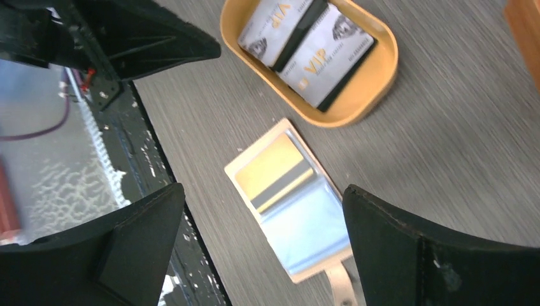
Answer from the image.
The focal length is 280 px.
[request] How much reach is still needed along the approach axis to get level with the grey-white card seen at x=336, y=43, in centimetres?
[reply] Around 18cm
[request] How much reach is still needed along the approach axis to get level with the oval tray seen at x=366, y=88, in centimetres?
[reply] Around 14cm
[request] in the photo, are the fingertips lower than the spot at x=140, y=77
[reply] Yes
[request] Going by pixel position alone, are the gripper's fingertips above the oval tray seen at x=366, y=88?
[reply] No
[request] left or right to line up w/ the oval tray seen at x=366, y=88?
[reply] Right
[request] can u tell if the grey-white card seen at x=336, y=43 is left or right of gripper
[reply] Right
